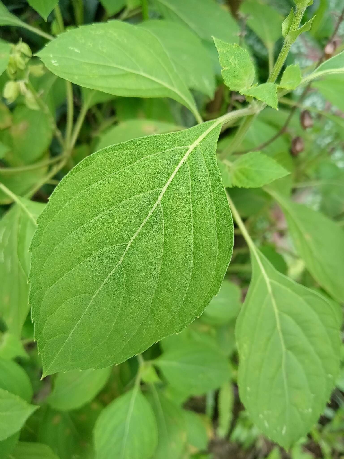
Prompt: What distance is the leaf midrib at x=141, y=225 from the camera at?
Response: Roughly 11.7 centimeters

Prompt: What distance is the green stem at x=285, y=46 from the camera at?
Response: Roughly 12.3 centimeters

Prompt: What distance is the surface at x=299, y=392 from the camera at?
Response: Roughly 16.4 centimeters

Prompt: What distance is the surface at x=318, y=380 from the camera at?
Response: Roughly 16.6 centimeters

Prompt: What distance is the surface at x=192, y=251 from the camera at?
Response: Roughly 12.0 centimeters

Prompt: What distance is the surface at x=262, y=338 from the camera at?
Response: Roughly 16.9 centimeters

